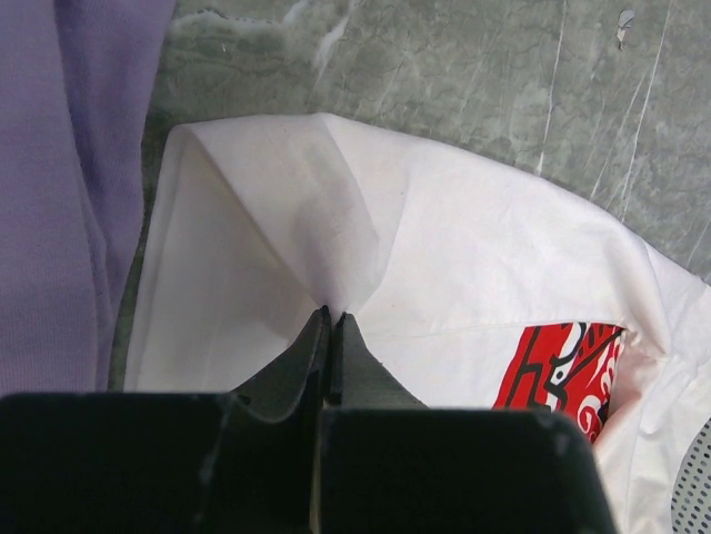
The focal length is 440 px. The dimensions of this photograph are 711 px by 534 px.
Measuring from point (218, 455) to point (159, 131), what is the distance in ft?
0.414

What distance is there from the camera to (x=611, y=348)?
1.155 feet

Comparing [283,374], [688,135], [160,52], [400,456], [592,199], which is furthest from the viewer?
[688,135]

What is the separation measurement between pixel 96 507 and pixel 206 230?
13.1 cm

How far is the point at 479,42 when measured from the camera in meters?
0.191

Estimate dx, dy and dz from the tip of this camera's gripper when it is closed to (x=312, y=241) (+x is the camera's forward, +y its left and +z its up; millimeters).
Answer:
(21, 10, 29)

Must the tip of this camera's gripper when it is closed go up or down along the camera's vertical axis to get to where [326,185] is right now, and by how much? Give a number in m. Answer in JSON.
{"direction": "up", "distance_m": 0.050}

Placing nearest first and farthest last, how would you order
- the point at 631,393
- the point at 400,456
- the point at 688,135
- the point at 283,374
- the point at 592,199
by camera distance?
the point at 400,456 < the point at 283,374 < the point at 592,199 < the point at 688,135 < the point at 631,393

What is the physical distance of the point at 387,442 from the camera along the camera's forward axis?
0.104 ft

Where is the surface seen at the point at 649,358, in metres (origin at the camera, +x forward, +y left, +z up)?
(0.361, -0.248, -0.075)

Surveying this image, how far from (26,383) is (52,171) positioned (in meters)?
0.054

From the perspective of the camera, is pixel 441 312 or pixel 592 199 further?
pixel 592 199

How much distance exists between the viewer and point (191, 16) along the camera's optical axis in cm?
13.1

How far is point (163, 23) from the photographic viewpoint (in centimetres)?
12.0

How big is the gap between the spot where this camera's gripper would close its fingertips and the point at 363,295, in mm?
47

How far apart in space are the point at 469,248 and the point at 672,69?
0.651 feet

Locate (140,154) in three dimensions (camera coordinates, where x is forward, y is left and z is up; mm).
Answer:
(123, 61, 33)

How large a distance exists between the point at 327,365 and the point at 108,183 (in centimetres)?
7.7

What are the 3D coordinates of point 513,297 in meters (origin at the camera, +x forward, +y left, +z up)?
(0.256, -0.094, -0.016)

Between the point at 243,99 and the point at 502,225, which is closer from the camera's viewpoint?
the point at 243,99

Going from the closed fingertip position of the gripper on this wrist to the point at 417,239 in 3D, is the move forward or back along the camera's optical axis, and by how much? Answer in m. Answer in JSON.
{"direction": "forward", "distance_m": 0.056}

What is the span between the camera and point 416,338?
8.85 inches

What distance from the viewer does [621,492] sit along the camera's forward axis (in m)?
0.395

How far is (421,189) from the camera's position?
0.197 m

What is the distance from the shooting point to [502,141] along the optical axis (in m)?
0.217

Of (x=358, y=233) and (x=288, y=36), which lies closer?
(x=288, y=36)

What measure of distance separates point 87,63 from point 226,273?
0.077 m
